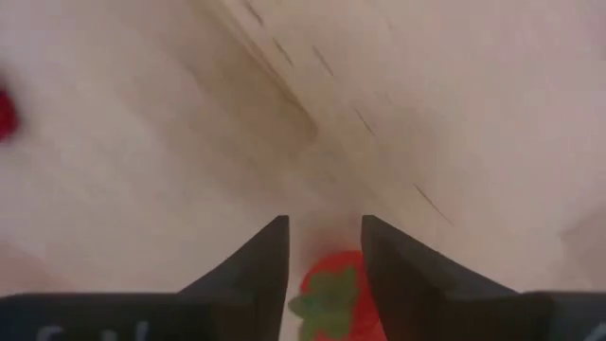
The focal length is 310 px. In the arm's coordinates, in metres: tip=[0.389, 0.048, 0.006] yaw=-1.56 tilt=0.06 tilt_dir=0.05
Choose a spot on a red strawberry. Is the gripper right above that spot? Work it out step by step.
Red strawberry: at (337, 296)
Spot straight below the gripper: (326, 205)
Gap right in the picture ≈ 0.004 m
Gap up in the picture ≈ -0.029 m
Picture right, in the arm's axes = (cos(yaw), sin(yaw)) = (cos(-1.56), sin(-1.56)) = (0.011, -1.000)
Picture up, in the arm's axes = (-sin(yaw), cos(yaw)) = (1.000, 0.011)
Move = gap right × picture right + gap up × picture up = 0.004 × (0.011, -1.000) + (-0.029) × (1.000, 0.011) = (-0.029, -0.004) m
Goal = tip + move = (0.389, 0.048) + (-0.029, -0.004) = (0.360, 0.044) m
Distance to move = √((-0.029)² + (-0.004)²) = 0.029 m
Lined up (within 0.02 m)? 0.029 ≥ 0.02, so no
